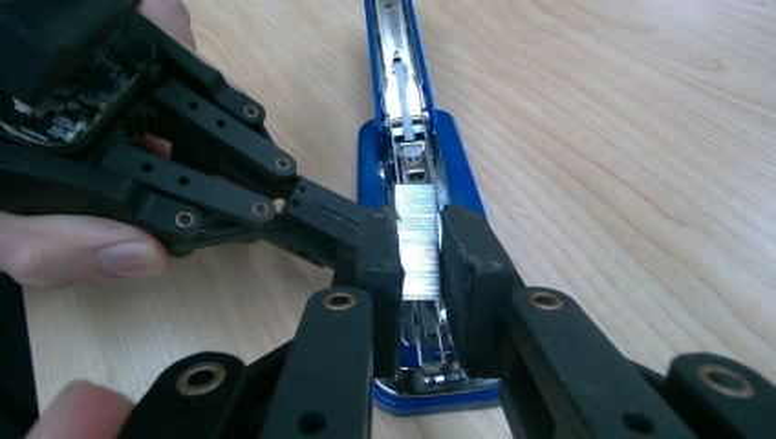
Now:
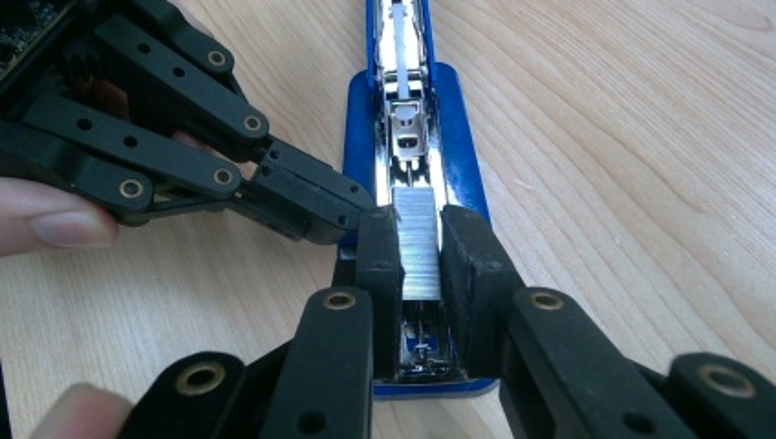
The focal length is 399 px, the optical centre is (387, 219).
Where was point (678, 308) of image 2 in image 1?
[675, 312]
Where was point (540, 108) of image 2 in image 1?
[530, 144]
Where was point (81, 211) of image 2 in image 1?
[141, 241]
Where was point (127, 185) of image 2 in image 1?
[181, 217]
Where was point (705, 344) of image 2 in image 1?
[705, 345]
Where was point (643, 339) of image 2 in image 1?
[647, 343]
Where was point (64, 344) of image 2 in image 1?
[100, 382]
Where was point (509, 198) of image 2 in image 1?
[510, 223]
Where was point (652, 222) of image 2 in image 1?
[641, 236]
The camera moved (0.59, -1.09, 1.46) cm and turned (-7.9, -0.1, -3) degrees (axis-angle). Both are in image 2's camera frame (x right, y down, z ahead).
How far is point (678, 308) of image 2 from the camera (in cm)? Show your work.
Same point in image 1: (675, 312)
Lens distortion: small
Corrected for the turn = (675, 312) rotated by (7.9, 0.1, 3) degrees = (665, 270)
Parallax in y = 270 - 308 = -38 px
Pixels from centre = 270 - 219 = 51 px
Depth = (focal length × move down - pixels from centre × move ahead) / parallax = (399 × (-1.09) - 51 × 1.46) / (-38) = (-434.91 - 74.46) / (-38) = -509.37 / (-38) = 13.4 cm
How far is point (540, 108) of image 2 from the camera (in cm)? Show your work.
Same point in image 1: (530, 144)
Lens distortion: small
Corrected for the turn = (530, 144) rotated by (7.9, 0.1, 3) degrees = (541, 93)
Parallax in y = 93 - 108 = -15 px
Pixels from centre = 93 - 219 = -126 px
Depth = (focal length × move down - pixels from centre × move ahead) / parallax = (399 × (-1.09) - (-126) × 1.46) / (-15) = (-434.91 - (-183.96)) / (-15) = -250.95 / (-15) = 16.7 cm
